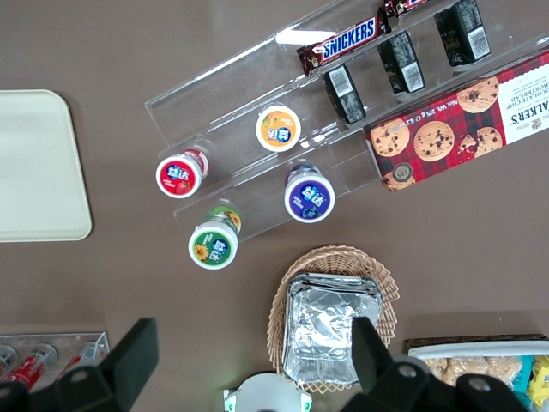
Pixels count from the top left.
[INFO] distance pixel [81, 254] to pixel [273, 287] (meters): 0.360
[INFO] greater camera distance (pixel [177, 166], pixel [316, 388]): pixel [316, 388]
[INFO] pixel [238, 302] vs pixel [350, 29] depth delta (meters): 0.233
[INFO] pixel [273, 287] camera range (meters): 0.646
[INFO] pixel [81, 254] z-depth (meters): 0.631
